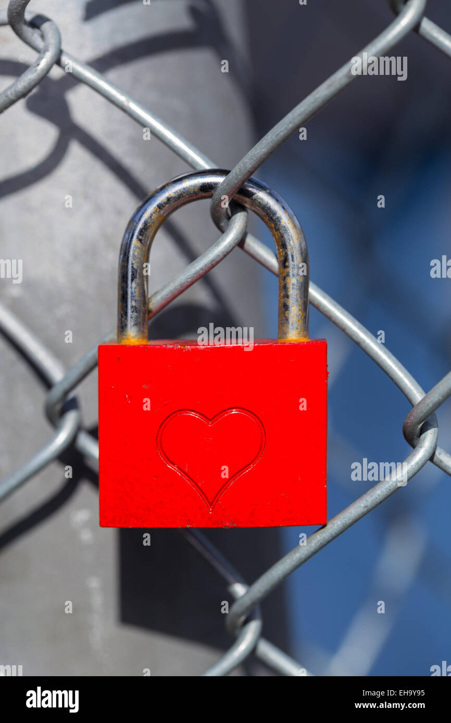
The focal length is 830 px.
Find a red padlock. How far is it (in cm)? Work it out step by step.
Pixel: (211, 396)
Opposite edges: (211, 526), (214, 170)
Size in the image = sqrt((214 - 211)^2 + (526 - 170)^2) = 356 px
Actual size ≈ 6.3 cm
Distance from the camera = focal length * actual size / size in the image = 830 * 6.3 / 356 = 14.7 cm
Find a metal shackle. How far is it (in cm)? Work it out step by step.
Pixel: (197, 192)
Opposite edges: (120, 252), (307, 250)
Size in the image = sqrt((307 - 120)^2 + (252 - 250)^2) = 187 px
Actual size ≈ 3.3 cm
Distance from the camera = focal length * actual size / size in the image = 830 * 3.3 / 187 = 14.6 cm
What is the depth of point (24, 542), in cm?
16.4
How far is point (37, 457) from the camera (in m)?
0.159
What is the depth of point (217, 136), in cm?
17.2
